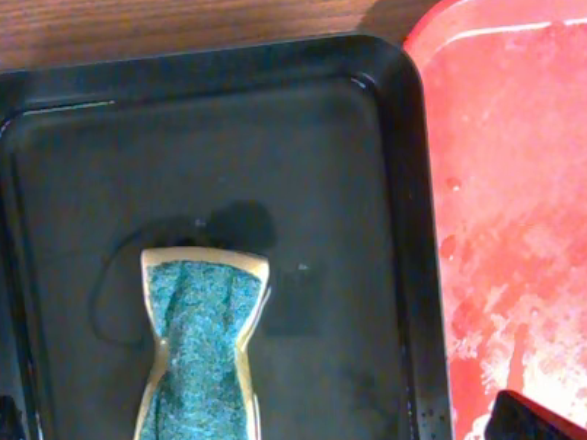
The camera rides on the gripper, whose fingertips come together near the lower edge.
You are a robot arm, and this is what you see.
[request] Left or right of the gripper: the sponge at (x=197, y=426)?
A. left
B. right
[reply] A
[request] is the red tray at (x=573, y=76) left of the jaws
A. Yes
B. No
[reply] B
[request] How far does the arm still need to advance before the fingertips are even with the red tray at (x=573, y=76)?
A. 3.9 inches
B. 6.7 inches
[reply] B
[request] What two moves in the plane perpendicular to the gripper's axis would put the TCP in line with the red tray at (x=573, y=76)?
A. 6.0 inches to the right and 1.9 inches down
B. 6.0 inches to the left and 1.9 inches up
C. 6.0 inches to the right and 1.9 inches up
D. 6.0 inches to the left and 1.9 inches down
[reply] C
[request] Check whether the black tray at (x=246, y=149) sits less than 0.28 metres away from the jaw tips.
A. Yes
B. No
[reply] A
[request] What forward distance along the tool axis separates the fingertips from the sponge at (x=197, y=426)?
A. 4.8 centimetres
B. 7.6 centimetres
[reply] B
